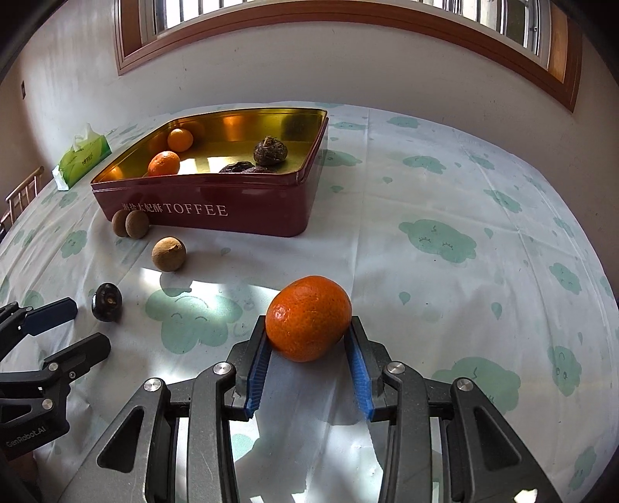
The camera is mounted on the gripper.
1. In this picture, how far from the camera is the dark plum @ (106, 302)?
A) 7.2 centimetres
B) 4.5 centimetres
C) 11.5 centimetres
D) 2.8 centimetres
C
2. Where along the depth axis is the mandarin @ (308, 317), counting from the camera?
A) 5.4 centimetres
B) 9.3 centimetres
B
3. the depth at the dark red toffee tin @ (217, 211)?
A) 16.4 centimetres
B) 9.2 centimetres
A
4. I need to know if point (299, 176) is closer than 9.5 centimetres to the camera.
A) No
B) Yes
A
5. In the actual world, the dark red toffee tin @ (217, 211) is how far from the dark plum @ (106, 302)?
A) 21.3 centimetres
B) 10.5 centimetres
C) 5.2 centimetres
B
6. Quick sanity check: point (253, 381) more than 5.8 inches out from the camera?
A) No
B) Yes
A
